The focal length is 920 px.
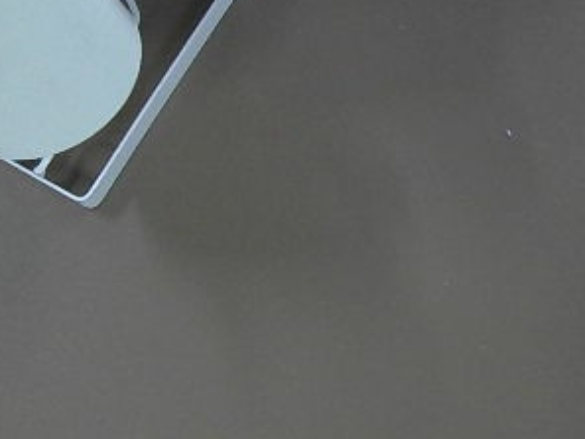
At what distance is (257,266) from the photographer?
1.316ft

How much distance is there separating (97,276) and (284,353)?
8.8 cm

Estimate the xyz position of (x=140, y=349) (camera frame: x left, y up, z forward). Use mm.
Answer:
(64, -55, 398)

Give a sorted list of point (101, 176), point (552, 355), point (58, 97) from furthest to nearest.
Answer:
point (101, 176), point (552, 355), point (58, 97)

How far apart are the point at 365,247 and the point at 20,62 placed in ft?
0.55

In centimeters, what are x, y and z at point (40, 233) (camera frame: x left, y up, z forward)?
(10.9, -0.6, 41.4)

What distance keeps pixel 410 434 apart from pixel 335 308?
0.203ft

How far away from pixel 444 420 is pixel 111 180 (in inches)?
6.98

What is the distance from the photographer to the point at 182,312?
40.0 cm

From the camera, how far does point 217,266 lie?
15.86 inches

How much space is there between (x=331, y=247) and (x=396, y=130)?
60 millimetres

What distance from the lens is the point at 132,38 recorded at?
0.33 m

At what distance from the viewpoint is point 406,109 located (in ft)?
1.34

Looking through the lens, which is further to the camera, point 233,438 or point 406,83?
point 406,83

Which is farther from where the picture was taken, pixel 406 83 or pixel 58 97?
pixel 406 83

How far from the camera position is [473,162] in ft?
1.32

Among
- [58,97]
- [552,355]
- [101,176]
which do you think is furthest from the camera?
[101,176]

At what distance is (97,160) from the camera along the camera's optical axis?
1.365 ft

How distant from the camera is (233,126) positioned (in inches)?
16.39

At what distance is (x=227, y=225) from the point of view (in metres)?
0.41

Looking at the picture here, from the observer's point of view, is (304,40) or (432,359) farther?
(304,40)

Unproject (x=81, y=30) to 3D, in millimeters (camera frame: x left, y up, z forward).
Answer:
(67, 60, 302)

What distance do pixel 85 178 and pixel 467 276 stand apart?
0.567 ft
